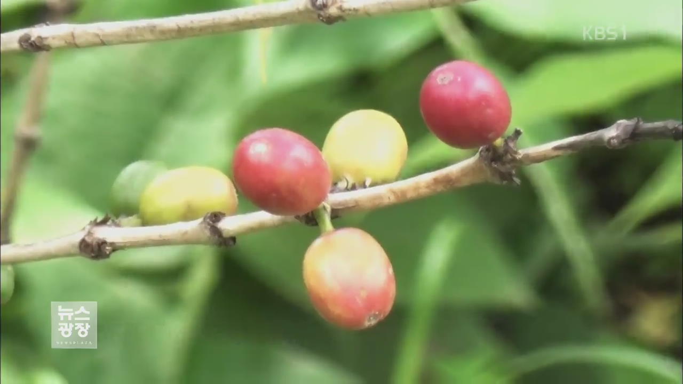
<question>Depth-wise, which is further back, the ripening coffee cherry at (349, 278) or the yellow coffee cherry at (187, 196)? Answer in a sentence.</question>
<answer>Ranking the ripening coffee cherry at (349, 278) and the yellow coffee cherry at (187, 196) by depth, the farther comes out as the yellow coffee cherry.</answer>
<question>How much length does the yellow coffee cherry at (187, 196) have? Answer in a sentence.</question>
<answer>Taking its longest dimension, the yellow coffee cherry at (187, 196) measures about 1.5 cm.</answer>
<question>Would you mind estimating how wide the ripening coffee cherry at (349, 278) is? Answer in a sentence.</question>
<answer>Edge to edge, the ripening coffee cherry at (349, 278) spans 1.4 cm.</answer>
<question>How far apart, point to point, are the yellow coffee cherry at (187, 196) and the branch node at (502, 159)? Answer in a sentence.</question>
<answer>Going straight from the yellow coffee cherry at (187, 196) to the branch node at (502, 159) covers 5.0 cm.</answer>
